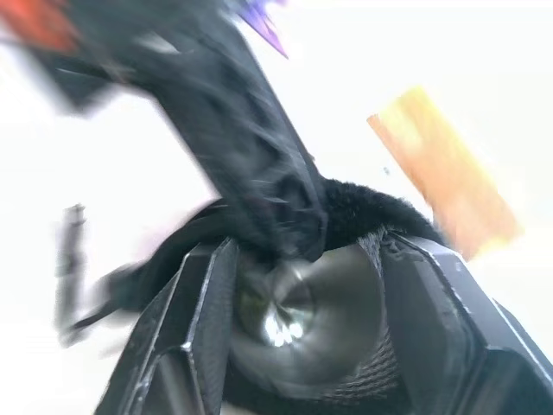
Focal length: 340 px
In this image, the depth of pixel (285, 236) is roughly nine centimetres.
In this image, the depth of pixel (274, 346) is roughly twelve centimetres.
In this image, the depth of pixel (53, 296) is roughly thirteen centimetres.
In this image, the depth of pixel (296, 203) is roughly nine centimetres.
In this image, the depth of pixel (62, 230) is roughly fourteen centimetres.
